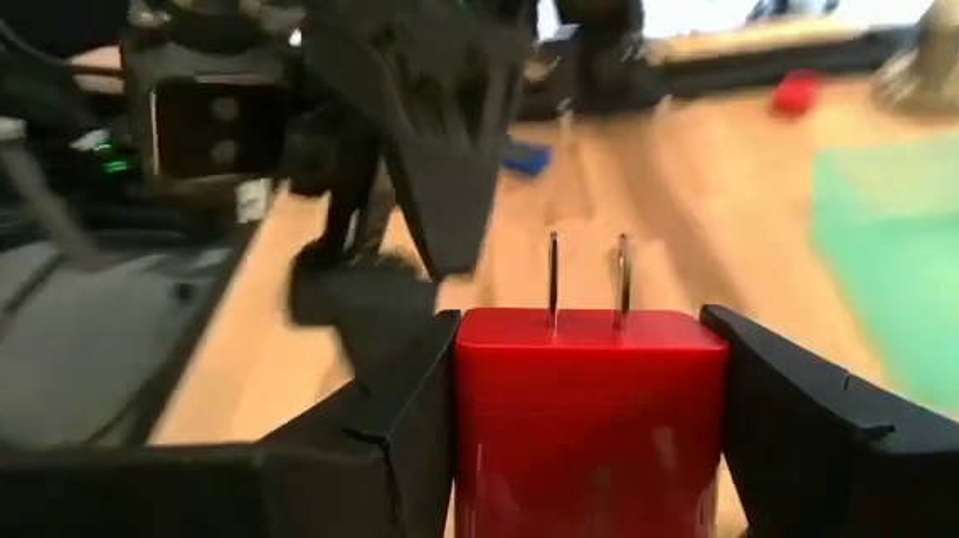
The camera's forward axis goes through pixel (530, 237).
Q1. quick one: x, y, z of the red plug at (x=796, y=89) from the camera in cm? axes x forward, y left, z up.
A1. [55.8, -26.4, 15.0]

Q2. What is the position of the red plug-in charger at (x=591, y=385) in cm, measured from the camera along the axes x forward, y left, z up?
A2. [8.7, -0.8, -2.4]

